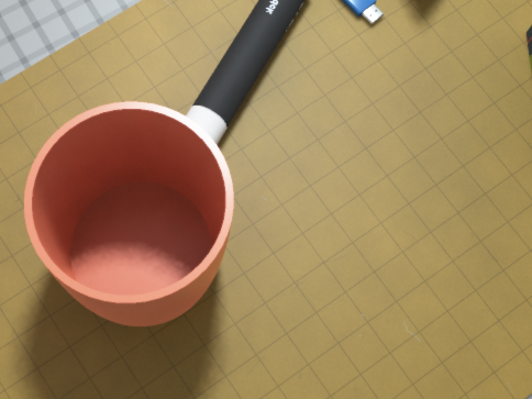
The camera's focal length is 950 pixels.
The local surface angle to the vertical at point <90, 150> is 2°.
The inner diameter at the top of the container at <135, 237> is 6.9 cm.
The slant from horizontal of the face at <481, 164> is 0°.
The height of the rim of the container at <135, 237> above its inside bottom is 8.0 cm.
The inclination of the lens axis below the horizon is 74°.
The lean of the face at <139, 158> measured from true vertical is 4°.
